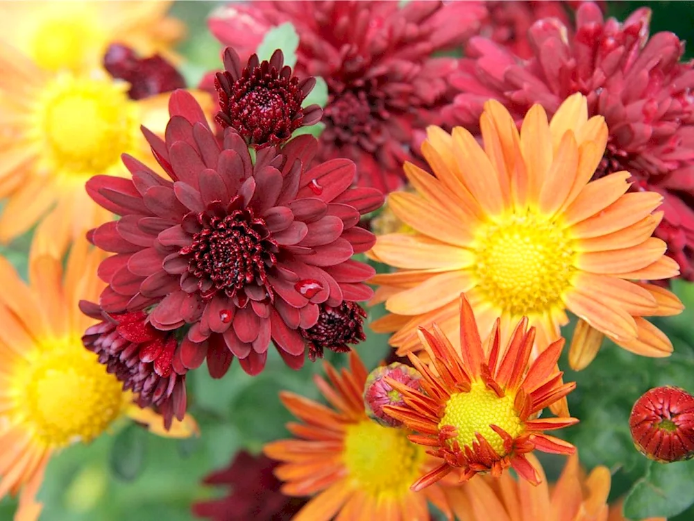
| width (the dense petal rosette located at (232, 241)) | 5 centimetres |
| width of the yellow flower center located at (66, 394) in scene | 2 centimetres |
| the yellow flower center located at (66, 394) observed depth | 25 centimetres |
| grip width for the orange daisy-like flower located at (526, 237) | 5 centimetres |
